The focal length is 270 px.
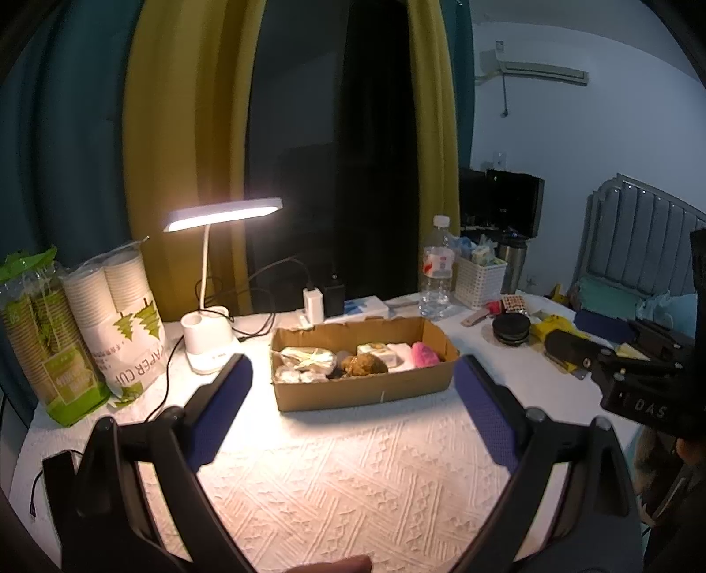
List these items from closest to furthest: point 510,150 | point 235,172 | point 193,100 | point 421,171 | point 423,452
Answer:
point 423,452 < point 193,100 < point 235,172 < point 421,171 < point 510,150

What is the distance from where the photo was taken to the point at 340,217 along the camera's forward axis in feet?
3.34

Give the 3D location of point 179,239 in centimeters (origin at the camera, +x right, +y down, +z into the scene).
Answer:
(-36.1, -9.6, 48.4)

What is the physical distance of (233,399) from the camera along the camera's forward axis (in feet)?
0.31

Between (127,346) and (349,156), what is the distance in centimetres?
96.0

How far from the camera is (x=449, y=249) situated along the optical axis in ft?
1.71

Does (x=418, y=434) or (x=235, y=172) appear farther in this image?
(x=235, y=172)

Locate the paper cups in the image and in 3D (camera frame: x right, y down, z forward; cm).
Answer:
(119, 287), at (-33.5, 0.3, 28.7)

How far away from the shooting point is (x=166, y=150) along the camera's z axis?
1.282 feet

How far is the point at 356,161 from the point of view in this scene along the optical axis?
3.266ft

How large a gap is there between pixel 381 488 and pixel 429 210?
1.06 m

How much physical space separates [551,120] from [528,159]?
0.43 meters

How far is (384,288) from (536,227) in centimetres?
131.8

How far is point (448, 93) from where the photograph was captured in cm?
91.5

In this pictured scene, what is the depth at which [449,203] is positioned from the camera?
1134 millimetres

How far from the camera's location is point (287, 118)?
759 mm

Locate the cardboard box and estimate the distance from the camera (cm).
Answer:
(353,392), 33.6 cm

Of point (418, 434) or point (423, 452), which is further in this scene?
point (418, 434)

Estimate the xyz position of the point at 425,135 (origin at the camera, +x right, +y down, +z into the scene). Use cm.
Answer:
(30.7, -61.4, 96.0)
